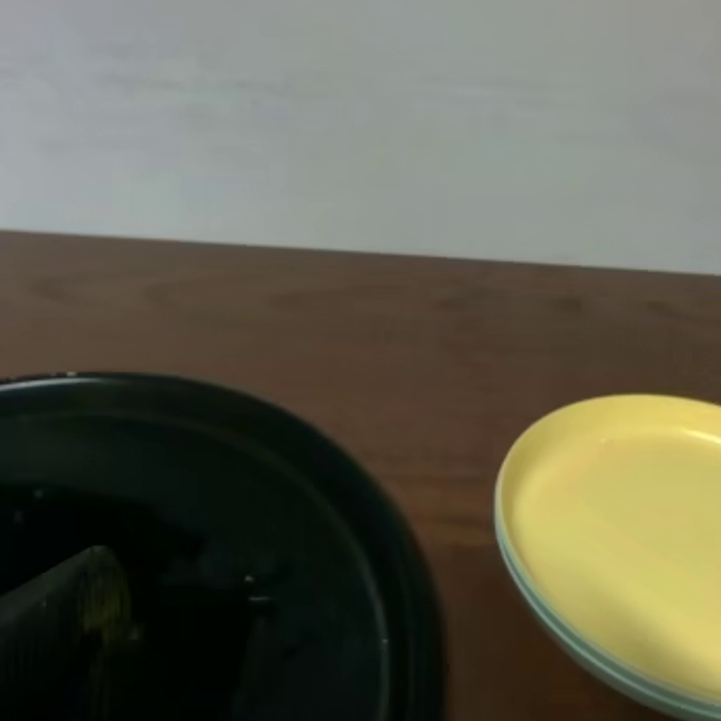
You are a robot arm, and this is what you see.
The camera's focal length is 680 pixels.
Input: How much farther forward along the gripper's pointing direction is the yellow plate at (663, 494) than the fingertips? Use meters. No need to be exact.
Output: Roughly 0.22 meters.
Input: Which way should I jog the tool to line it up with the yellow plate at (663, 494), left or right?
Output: right
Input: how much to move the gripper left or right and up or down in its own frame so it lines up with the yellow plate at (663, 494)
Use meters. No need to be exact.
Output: Right 0.11 meters; down 0.14 meters.
